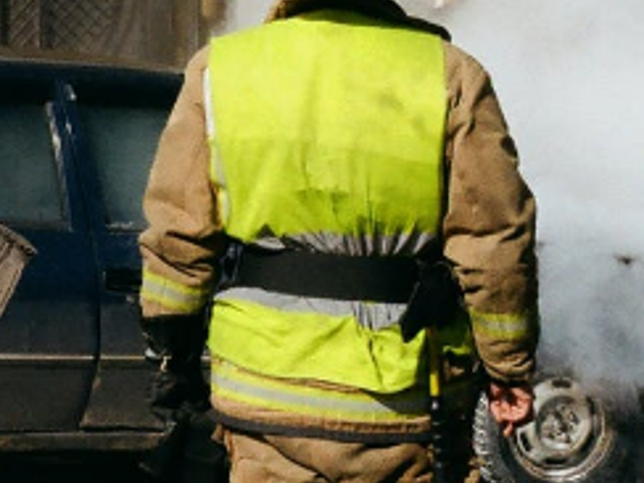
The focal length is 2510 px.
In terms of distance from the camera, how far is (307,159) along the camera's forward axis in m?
4.36

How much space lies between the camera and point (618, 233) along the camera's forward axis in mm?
7865

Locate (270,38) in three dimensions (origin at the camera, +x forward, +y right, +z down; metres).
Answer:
(4.43, -0.09, -0.36)

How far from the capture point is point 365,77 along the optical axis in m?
4.38

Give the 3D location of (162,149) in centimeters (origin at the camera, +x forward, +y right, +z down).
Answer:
(450, -28, -16)

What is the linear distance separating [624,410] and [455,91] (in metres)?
3.48

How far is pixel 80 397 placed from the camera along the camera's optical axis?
7.13 meters

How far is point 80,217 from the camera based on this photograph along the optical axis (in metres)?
7.16

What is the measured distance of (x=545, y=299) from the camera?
7.74 metres

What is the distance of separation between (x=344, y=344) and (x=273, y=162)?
1.12ft

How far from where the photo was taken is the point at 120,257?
282 inches

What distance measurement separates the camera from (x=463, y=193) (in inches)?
173

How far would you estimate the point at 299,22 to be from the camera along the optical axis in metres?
4.44

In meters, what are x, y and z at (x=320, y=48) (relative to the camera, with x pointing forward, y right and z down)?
(4.39, 0.00, -0.34)

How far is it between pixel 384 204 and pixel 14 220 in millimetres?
2907

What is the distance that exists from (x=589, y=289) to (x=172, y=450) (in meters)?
3.18
